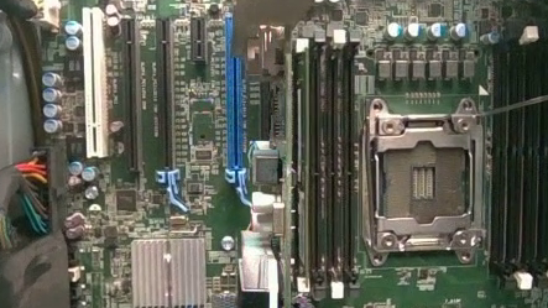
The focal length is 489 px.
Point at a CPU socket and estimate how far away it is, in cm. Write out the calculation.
Pixel: (426, 182)
Endpoints: (422, 115), (422, 250)
Size in the image = 250 - 115 = 135 px
True size ≈ 8.3 cm
Depth = focal length × true size / size in the image = 489 × 8.3 / 135 = 30.1 cm
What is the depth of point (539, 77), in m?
0.297
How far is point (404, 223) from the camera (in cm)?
29.7
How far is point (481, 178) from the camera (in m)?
0.301
